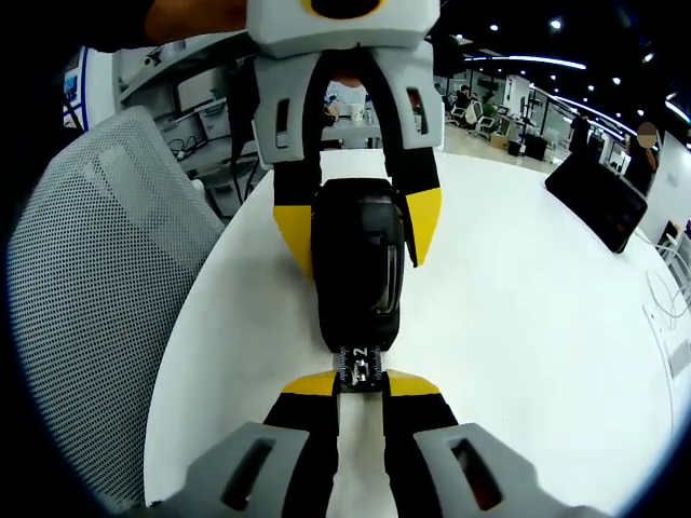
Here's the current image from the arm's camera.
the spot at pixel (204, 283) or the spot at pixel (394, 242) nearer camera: The spot at pixel (394, 242).
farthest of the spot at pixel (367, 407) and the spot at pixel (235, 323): The spot at pixel (235, 323).
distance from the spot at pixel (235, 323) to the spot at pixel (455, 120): 209.1 inches.
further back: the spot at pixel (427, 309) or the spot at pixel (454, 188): The spot at pixel (454, 188).
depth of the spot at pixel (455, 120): 150.6 inches.
